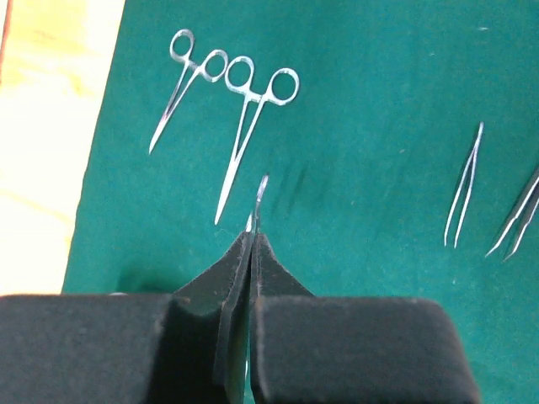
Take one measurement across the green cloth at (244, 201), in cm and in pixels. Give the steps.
Real size ≈ 41.9 cm
Endpoints: (80, 201), (514, 201)
Size in pixels = 514 - 80 = 434 px
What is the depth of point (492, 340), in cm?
26.7
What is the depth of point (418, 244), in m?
0.276
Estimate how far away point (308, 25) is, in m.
0.286
